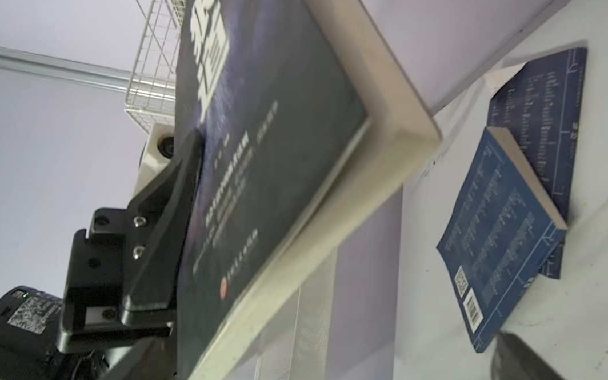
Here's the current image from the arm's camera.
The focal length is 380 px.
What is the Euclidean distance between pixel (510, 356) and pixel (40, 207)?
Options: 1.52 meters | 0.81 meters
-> 0.81 meters
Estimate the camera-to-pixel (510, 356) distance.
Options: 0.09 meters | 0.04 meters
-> 0.09 meters
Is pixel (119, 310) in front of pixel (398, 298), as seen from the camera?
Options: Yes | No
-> Yes
